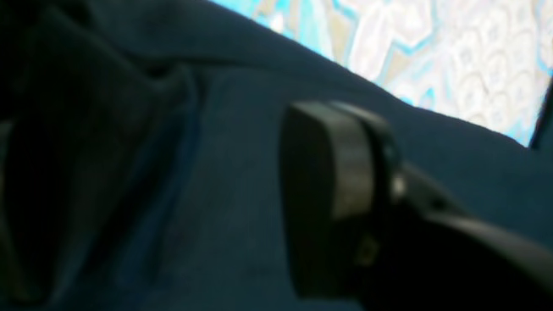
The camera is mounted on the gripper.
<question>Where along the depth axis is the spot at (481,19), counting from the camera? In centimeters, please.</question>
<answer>The spot at (481,19) sits about 29.8cm away.</answer>
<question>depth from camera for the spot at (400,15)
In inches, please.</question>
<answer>About 9.7in from the camera.</answer>
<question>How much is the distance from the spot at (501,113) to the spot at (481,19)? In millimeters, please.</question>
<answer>73mm</answer>
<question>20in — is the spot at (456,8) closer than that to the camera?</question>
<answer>yes</answer>
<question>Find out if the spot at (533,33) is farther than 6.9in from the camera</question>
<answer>yes</answer>
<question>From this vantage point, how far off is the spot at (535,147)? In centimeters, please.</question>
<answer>The camera is 38.5cm from the spot at (535,147).</answer>
